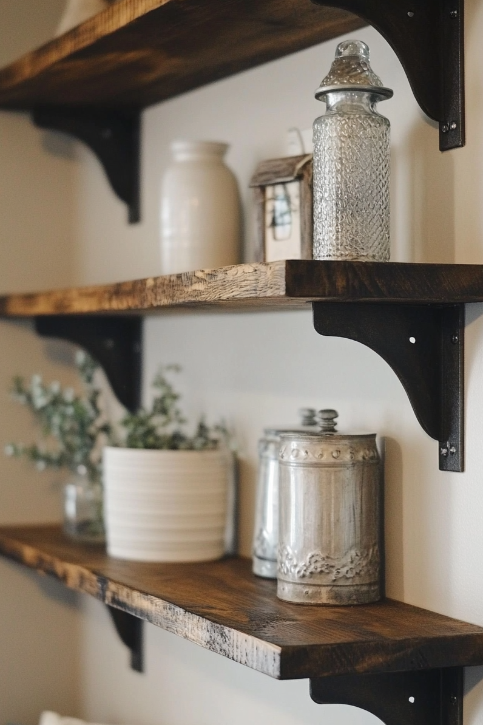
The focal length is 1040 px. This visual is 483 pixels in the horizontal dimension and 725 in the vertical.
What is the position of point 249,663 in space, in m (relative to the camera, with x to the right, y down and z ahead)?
(0.01, 0.30, 1.03)

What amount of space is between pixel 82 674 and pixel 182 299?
114 centimetres

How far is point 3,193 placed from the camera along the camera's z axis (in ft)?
6.74

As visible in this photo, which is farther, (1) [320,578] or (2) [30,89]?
(2) [30,89]

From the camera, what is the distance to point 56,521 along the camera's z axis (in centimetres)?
209

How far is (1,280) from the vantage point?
6.74ft

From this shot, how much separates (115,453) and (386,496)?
49 centimetres

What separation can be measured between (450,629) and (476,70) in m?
0.59

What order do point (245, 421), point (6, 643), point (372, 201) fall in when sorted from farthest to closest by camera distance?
point (6, 643), point (245, 421), point (372, 201)

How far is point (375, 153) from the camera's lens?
1123mm

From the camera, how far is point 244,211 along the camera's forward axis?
61.4 inches

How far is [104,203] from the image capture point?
202 cm

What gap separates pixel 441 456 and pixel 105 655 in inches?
42.2

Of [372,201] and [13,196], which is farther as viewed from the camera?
[13,196]

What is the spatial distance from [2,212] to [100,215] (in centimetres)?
20

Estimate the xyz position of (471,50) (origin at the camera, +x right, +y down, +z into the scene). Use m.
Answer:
(0.25, -0.33, 1.12)

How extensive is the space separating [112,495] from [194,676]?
35cm

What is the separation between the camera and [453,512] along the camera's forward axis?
3.75ft

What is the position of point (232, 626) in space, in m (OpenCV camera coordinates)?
(-0.01, 0.27, 1.08)

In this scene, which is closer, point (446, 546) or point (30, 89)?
point (446, 546)

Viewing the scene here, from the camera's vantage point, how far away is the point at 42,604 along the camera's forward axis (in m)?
2.07

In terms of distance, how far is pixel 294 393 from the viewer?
57.3 inches

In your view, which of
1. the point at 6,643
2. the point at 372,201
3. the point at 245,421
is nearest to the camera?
the point at 372,201
